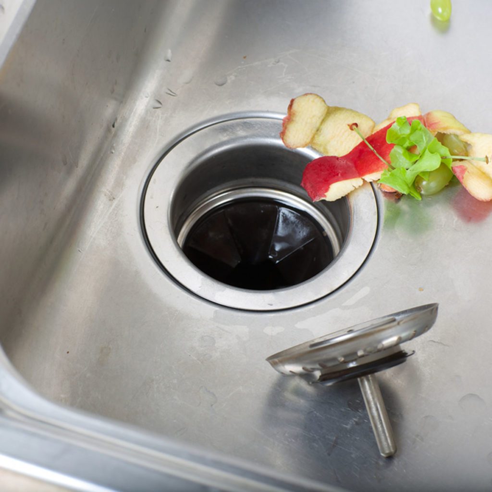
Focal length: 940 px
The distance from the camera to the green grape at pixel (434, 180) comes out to 47 cm.
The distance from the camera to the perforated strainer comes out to 38 cm.
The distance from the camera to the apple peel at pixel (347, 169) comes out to 47 cm.
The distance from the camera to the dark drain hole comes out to 52 cm.
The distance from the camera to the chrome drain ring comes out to 52 cm.
